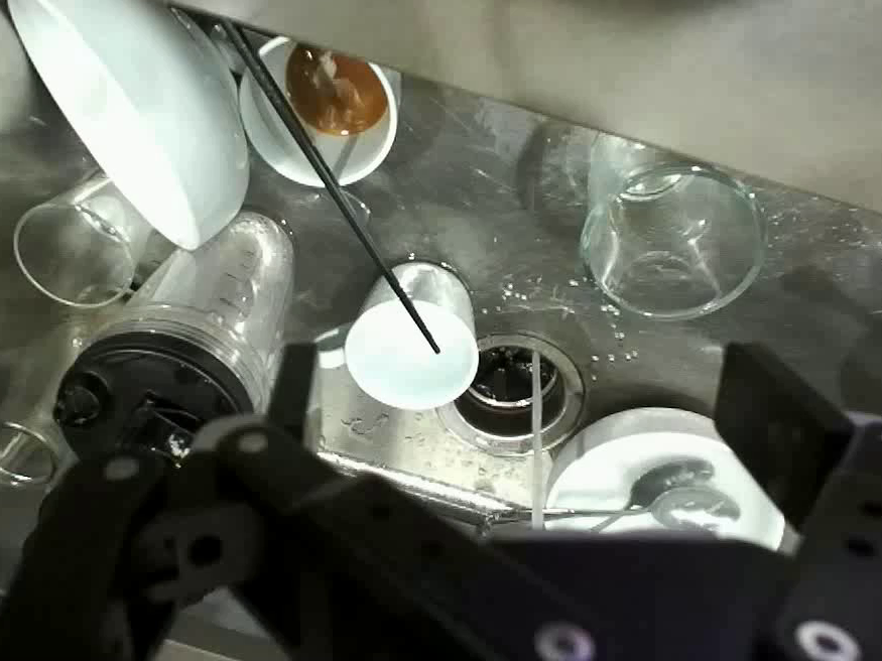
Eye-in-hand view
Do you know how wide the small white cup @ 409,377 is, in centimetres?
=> 8.5 cm
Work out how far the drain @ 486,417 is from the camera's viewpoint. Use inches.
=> 24.0 in
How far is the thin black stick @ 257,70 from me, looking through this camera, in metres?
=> 0.394 m
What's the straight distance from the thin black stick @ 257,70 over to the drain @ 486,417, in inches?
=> 13.5 in
